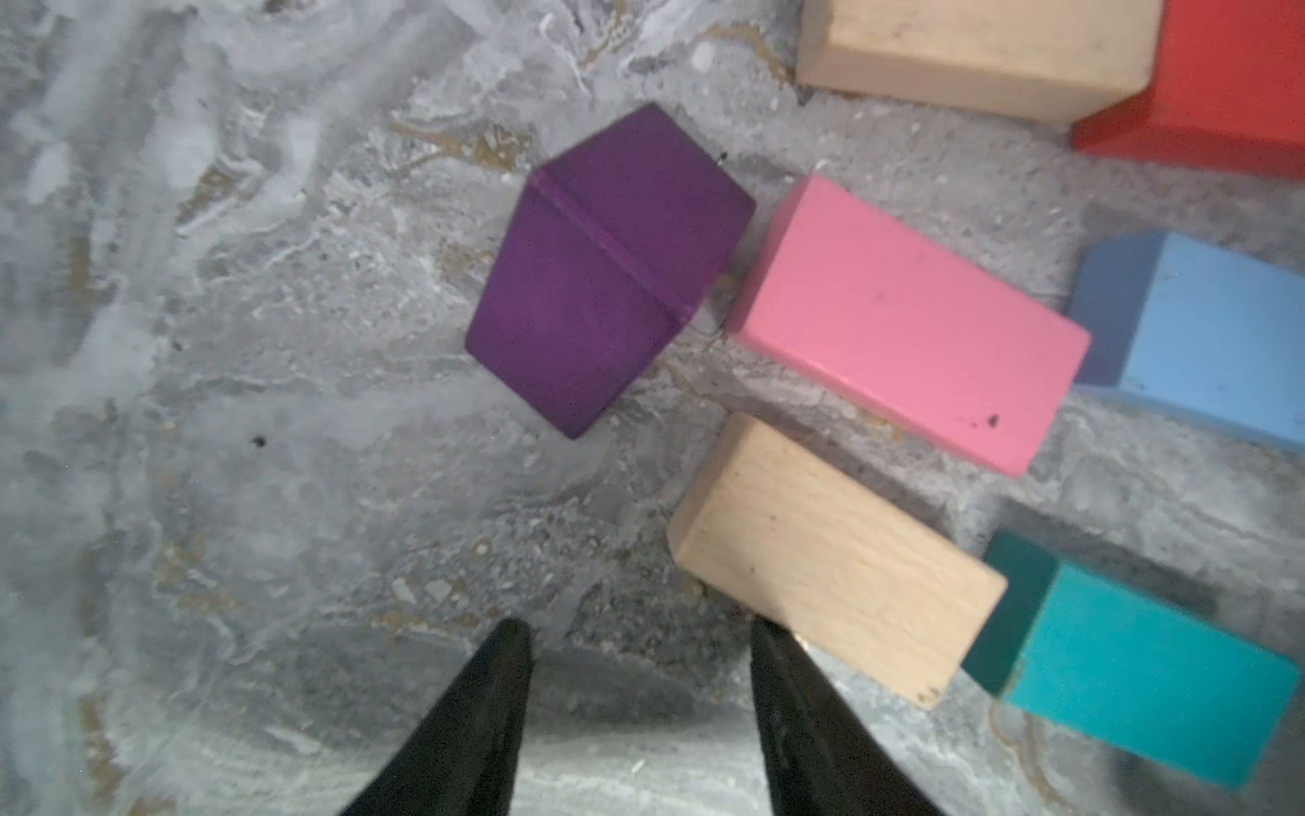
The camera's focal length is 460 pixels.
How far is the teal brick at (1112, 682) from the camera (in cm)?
8.5
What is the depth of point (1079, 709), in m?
0.091
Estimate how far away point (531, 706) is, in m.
0.100
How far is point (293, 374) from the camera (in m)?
0.091
